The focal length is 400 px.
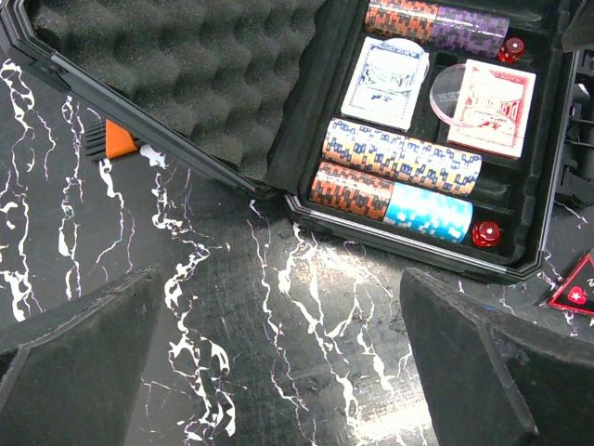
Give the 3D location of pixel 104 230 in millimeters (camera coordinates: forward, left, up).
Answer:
(395, 193, -8)

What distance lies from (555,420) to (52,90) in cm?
52.7

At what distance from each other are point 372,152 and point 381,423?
23.2cm

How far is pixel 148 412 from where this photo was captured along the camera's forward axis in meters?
0.347

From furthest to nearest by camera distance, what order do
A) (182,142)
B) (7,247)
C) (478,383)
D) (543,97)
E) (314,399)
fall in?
(7,247)
(543,97)
(314,399)
(182,142)
(478,383)

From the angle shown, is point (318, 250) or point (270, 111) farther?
point (318, 250)

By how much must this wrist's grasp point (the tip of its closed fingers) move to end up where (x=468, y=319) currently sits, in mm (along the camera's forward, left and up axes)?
(-53, -47, -4)

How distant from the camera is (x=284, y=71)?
1.178 feet

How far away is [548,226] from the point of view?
1.063ft

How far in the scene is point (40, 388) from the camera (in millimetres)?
75

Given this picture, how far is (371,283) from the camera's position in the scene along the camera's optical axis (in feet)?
1.212

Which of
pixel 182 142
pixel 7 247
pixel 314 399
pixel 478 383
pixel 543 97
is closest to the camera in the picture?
pixel 478 383

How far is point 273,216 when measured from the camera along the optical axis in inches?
15.40

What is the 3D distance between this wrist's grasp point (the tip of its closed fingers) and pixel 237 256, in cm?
23.9

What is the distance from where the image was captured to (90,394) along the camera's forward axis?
0.094 m

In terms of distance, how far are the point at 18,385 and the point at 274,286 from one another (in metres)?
0.307

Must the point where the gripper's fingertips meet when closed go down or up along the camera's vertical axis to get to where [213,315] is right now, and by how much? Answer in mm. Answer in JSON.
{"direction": "down", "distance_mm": 66}

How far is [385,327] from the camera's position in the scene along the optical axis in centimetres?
35.9

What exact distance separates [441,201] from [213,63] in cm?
21.4

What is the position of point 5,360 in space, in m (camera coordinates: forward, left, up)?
(0.065, 0.049, -0.023)

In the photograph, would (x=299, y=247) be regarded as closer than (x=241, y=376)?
No

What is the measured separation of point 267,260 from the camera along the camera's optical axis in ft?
1.245

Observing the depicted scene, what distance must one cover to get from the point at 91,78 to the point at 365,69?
10.26 inches

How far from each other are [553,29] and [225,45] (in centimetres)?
31.8

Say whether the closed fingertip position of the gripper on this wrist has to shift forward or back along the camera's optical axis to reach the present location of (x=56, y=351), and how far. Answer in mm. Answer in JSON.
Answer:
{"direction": "back", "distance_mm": 70}

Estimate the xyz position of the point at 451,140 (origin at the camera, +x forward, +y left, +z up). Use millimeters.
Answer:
(372, -142, 75)

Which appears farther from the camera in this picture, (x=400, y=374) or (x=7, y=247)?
(x=7, y=247)
